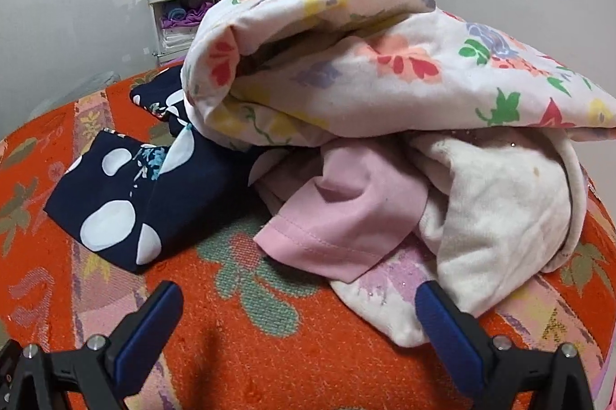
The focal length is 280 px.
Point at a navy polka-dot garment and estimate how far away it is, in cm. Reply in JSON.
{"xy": [130, 197], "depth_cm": 18.9}
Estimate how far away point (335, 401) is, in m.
0.10
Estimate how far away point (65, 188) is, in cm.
18.7
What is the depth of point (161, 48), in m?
0.84
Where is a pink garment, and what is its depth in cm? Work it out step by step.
Position in the image: (343, 216)
Endpoints: (272, 257), (403, 155)
Span in pixels = √((403 − 272)² + (257 − 155)²) = 166 px
Real span ≈ 8.5 cm
Distance = focal length × real span / span in pixels = 280 × 8.5 / 166 = 14.3 cm
